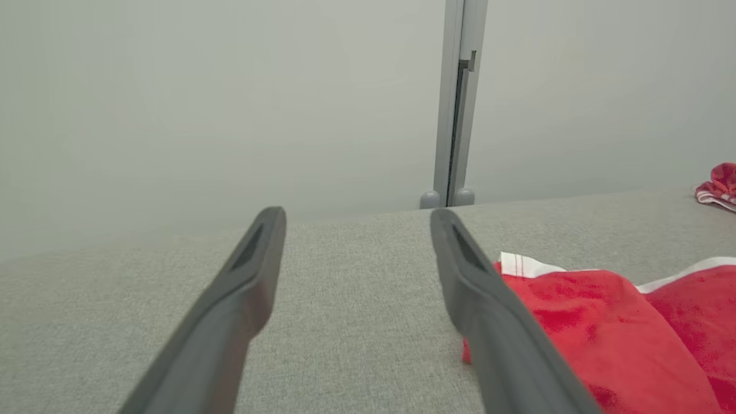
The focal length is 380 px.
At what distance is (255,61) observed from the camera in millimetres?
601

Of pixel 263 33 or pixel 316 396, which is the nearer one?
pixel 316 396

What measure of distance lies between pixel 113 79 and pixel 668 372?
0.743 m

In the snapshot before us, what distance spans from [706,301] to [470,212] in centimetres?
24.1

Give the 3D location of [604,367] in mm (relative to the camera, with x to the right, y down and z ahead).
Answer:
(127, 86, 204)

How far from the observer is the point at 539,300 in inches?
11.04

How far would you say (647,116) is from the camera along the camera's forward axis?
0.727 meters

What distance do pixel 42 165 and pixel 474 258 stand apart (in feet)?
2.674

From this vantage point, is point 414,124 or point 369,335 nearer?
point 369,335

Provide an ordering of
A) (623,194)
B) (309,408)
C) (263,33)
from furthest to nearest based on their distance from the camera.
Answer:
(263,33) > (623,194) > (309,408)

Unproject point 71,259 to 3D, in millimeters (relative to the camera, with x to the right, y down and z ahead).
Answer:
(-313, 56, 396)

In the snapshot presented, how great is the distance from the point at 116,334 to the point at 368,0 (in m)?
0.542

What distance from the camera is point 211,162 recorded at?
67.6 centimetres

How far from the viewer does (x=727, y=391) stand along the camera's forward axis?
0.617ft

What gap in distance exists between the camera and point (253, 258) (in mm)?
82

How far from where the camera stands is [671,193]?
478 millimetres

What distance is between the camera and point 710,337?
0.706 ft
